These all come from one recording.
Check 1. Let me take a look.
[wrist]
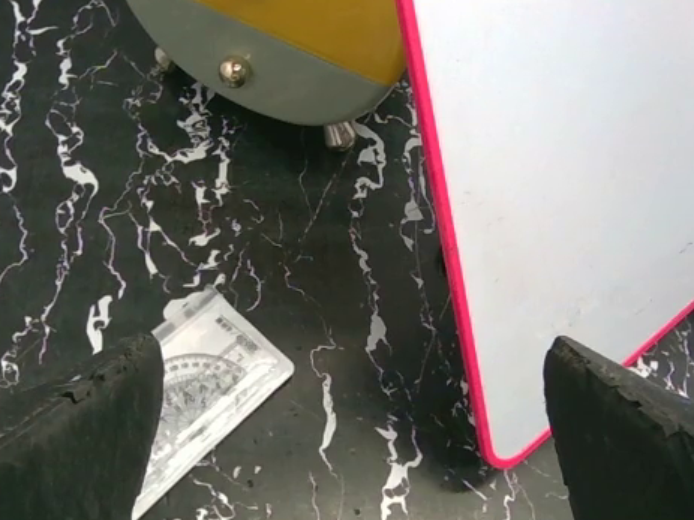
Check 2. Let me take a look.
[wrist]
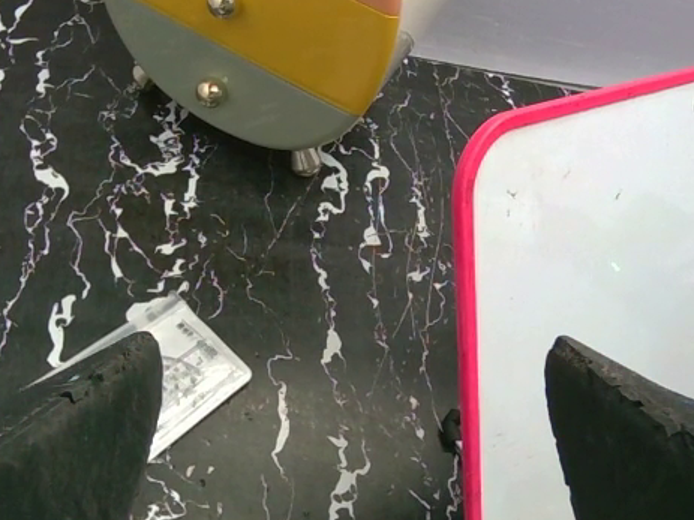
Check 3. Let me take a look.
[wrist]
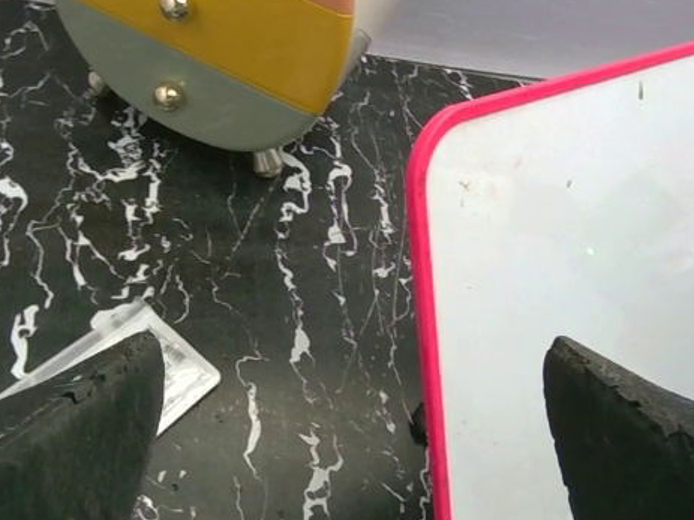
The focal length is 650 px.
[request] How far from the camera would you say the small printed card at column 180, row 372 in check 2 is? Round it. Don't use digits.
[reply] Forty-one centimetres.
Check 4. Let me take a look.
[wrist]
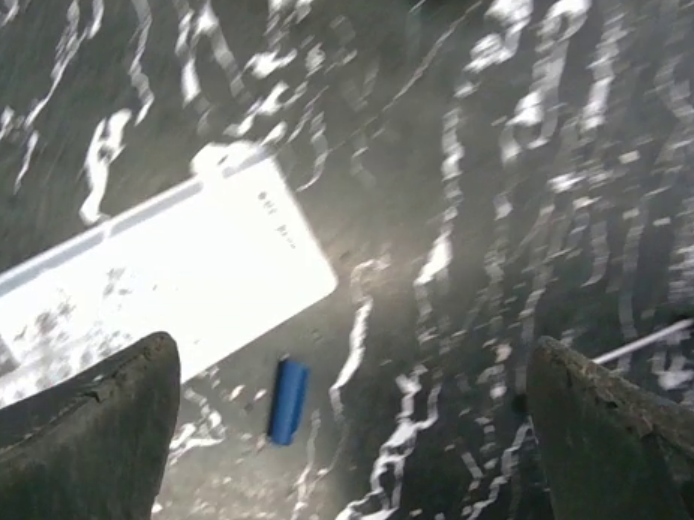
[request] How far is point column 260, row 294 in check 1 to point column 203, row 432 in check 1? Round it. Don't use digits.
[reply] Ten centimetres.
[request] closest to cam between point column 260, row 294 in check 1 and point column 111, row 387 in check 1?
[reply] Point column 111, row 387 in check 1.
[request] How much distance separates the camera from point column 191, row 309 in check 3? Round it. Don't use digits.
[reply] Forty-five centimetres.
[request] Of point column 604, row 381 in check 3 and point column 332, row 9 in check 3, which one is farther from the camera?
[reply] Point column 332, row 9 in check 3.
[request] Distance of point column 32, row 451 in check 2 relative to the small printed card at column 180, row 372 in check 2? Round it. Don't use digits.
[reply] Thirty-three centimetres.
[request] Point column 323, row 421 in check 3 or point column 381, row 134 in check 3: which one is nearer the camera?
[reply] Point column 323, row 421 in check 3.
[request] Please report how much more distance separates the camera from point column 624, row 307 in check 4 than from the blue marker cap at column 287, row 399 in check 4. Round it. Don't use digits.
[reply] Nine centimetres.
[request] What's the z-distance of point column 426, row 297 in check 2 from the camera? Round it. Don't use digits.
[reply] Fifty centimetres.
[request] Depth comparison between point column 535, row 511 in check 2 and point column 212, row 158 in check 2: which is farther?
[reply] Point column 212, row 158 in check 2.
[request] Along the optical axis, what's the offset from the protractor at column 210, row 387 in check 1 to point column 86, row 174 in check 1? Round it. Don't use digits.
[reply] Seven centimetres.
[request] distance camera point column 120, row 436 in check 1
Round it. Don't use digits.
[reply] Twelve centimetres.
